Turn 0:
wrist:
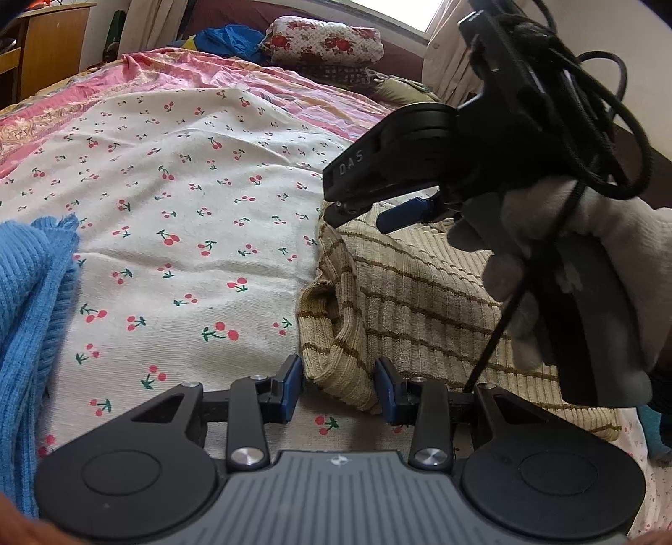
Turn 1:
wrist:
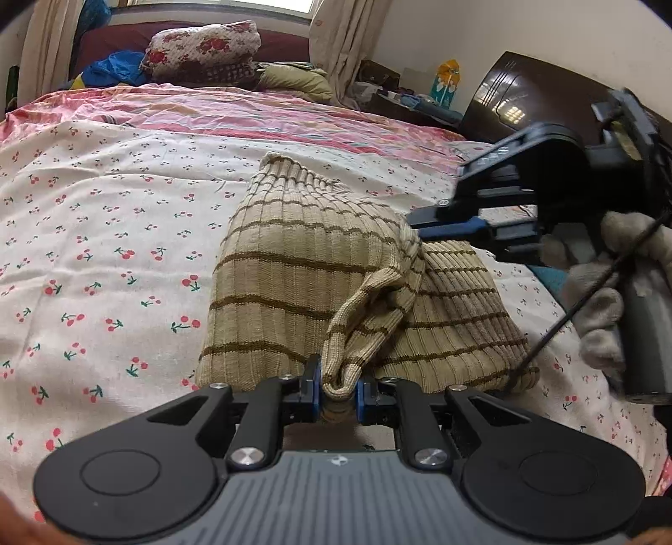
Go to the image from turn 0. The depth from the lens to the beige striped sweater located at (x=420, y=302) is 20.3 cm.
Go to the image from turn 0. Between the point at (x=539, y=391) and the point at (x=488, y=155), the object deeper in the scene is the point at (x=539, y=391).
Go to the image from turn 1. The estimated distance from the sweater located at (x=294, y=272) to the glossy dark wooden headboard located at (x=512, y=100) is 156.7 cm.
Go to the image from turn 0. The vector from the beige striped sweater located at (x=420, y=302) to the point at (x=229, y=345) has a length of 12.3 cm.
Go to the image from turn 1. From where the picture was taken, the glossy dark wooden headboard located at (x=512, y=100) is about 111.4 cm away.
